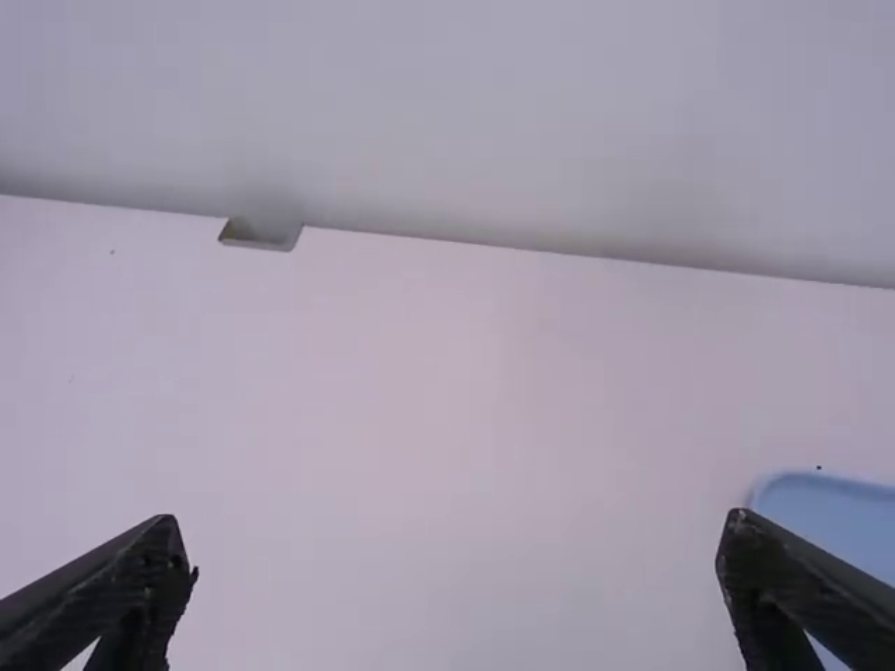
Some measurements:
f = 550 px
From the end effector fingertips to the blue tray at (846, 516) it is 315 mm.
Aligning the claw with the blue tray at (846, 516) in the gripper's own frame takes 224 mm to the right and 150 mm down.
